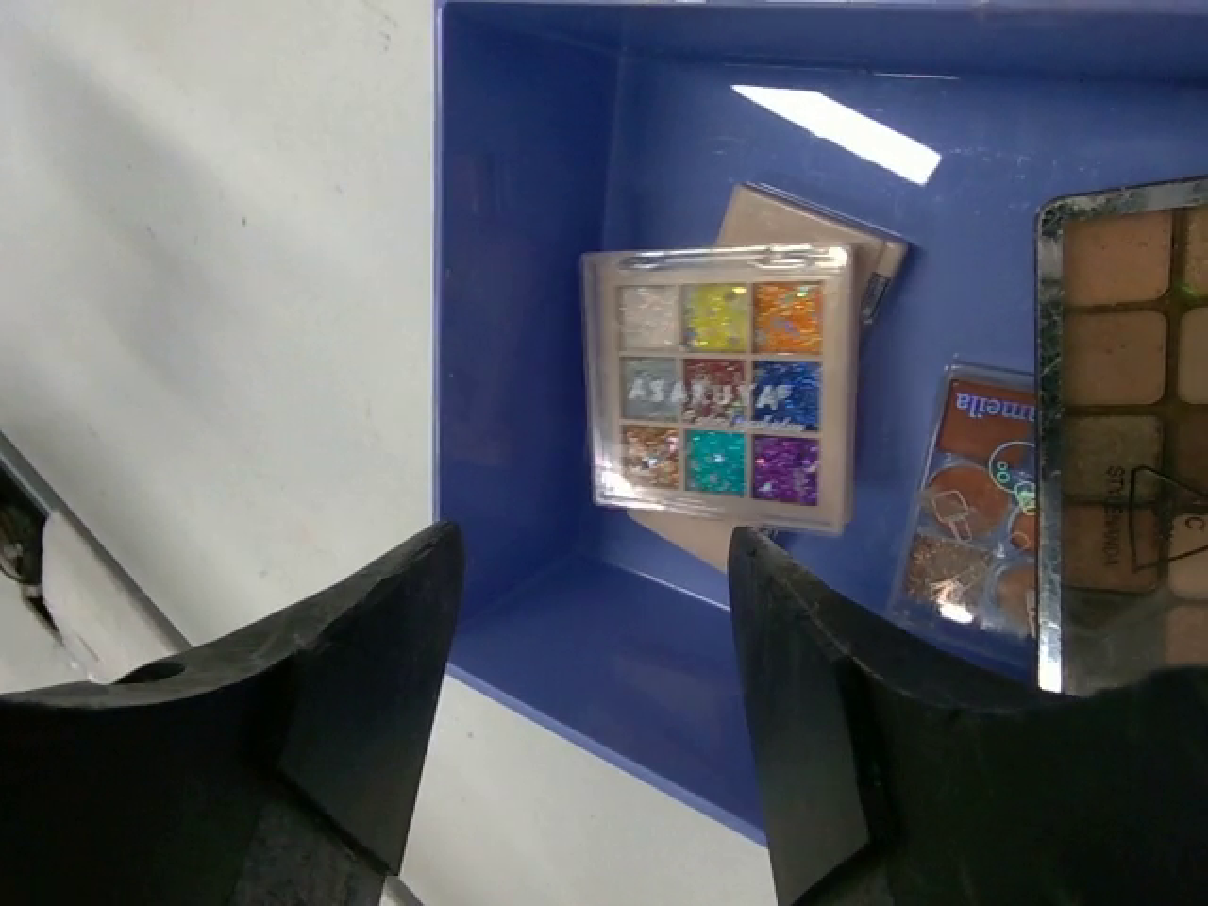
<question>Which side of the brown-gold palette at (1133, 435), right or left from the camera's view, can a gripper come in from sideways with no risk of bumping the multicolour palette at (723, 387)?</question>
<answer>right</answer>
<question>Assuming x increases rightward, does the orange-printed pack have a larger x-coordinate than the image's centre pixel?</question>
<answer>yes</answer>
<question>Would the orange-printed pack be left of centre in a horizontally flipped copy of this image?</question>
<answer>yes</answer>
